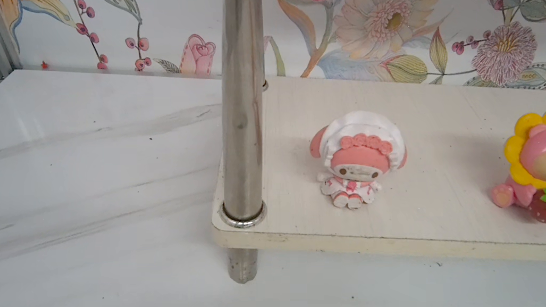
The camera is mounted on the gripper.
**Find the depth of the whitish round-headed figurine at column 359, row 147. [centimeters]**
21.0 cm.

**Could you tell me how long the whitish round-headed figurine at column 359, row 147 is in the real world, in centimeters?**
6.4 cm.

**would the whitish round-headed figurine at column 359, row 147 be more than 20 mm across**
Yes.

